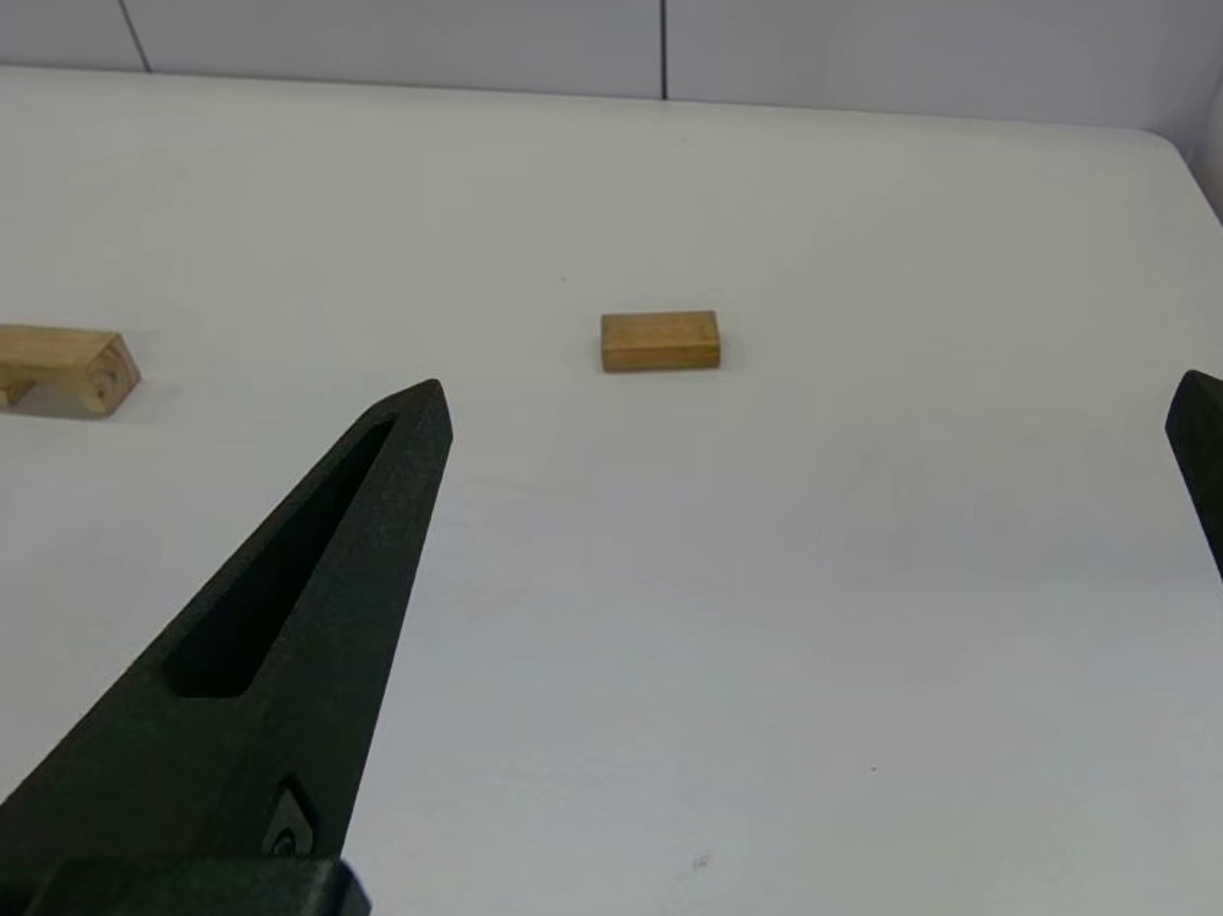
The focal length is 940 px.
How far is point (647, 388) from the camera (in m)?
0.44
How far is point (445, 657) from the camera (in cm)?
33.8
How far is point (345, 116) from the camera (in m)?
0.65
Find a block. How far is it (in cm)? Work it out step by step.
Position in the image: (650, 340)
Edge pixels: (602, 343), (718, 338)
Size in pixels = √((718 - 602)² + (343 - 338)²) = 116 px
Real size ≈ 5.6 cm
Depth = focal length × real size / size in pixels = 940 × 5.6 / 116 = 45.4 cm
